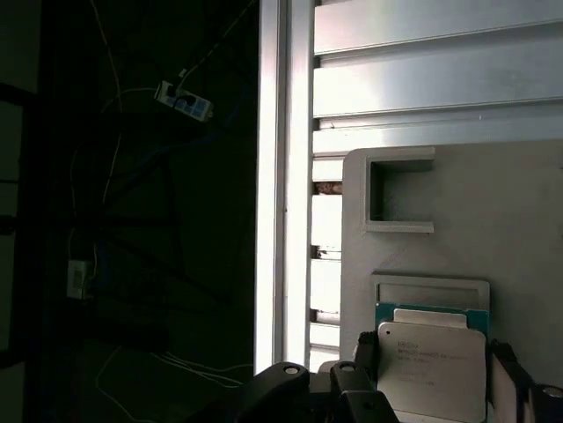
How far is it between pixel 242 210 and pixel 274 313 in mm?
913

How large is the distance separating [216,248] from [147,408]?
0.652 metres

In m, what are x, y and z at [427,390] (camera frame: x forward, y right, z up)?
(0.131, 0.056, -0.066)

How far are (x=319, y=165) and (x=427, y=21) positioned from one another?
91 millimetres

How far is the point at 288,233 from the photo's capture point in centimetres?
20.4

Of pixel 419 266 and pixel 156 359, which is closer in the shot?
pixel 419 266

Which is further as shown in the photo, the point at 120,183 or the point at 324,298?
the point at 120,183

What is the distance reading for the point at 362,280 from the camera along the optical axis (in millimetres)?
184

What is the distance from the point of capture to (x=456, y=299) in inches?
6.39

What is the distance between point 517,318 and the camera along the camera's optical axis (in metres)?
0.154

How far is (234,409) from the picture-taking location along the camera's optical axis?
0.095m

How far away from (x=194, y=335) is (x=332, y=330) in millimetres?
1064

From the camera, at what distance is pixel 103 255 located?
4.509ft

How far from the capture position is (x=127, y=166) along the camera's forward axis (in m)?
1.329

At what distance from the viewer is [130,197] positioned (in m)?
1.315

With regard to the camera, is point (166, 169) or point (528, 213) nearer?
point (528, 213)

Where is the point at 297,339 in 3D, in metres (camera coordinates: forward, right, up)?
(0.191, 0.010, -0.067)

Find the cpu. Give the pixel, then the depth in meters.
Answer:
(431, 363), 0.132 meters
